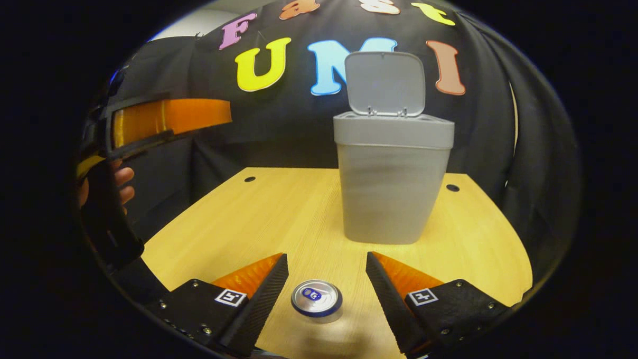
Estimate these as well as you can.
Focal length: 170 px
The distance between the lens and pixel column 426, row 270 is 24.1 centimeters.
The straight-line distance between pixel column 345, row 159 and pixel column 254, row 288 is 24.5 centimeters.
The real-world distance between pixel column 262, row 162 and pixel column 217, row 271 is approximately 63.2 centimeters.
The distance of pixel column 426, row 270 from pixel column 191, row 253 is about 54.3 centimeters.
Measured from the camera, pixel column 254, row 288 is 8.1 centimeters away.
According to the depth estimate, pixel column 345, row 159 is 27.9 centimeters from the camera.
